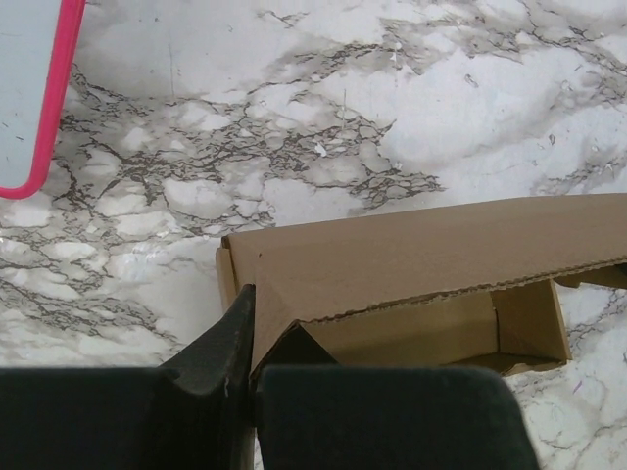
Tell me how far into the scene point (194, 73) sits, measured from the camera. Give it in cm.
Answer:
roughly 25.0 centimeters
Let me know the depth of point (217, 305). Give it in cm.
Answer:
roughly 24.5 centimeters
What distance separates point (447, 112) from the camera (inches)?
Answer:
roughly 11.9 inches
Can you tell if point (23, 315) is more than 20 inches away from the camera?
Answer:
no
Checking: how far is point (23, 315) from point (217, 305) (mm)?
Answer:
roughly 103 millimeters
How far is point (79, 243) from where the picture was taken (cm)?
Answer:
roughly 22.4 centimeters
